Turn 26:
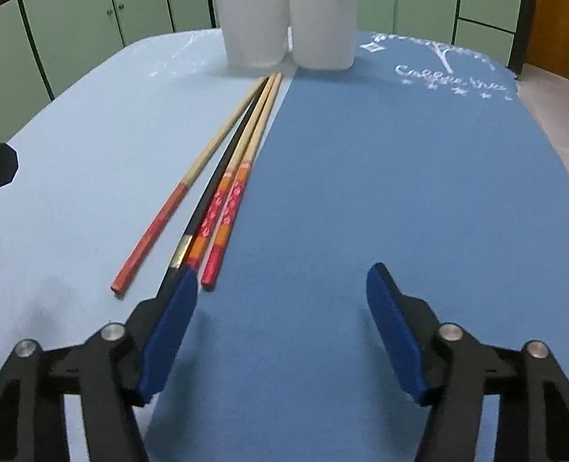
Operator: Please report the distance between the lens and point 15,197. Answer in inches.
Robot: 7.9 inches
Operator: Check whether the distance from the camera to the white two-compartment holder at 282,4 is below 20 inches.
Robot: Yep
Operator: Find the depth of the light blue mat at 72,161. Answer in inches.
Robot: 8.8 inches
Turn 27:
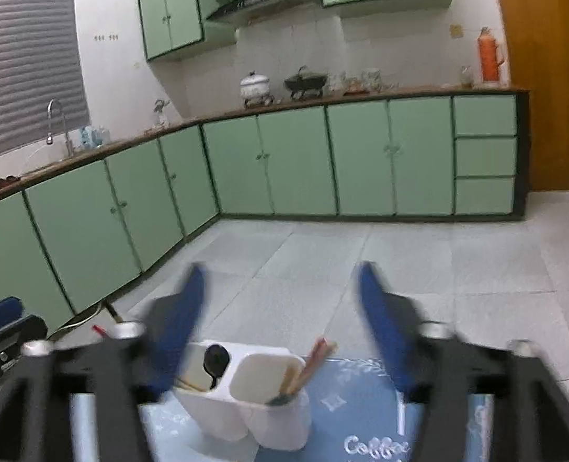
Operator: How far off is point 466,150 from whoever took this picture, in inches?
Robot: 60.1 inches
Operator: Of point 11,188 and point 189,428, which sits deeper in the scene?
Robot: Point 11,188
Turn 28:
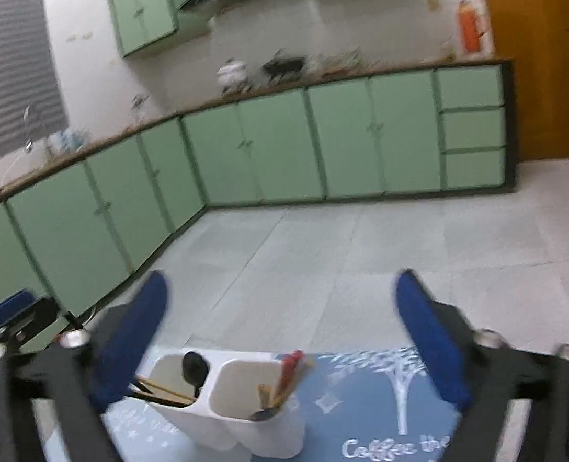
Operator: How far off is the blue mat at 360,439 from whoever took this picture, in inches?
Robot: 11.9 inches
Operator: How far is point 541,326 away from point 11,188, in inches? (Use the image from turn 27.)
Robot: 88.6 inches
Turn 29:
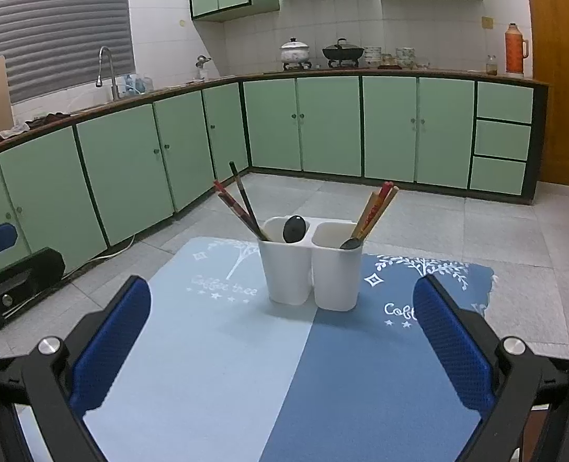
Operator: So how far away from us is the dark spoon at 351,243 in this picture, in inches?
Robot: 16.3 inches
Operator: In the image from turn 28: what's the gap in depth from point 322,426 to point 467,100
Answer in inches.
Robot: 41.9 inches
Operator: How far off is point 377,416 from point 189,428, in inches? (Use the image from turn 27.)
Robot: 9.8 inches
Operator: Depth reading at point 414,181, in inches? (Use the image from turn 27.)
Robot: 68.6 inches
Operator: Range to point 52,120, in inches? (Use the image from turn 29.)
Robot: 46.9 inches
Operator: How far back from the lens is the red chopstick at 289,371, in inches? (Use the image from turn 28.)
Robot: 7.5 inches
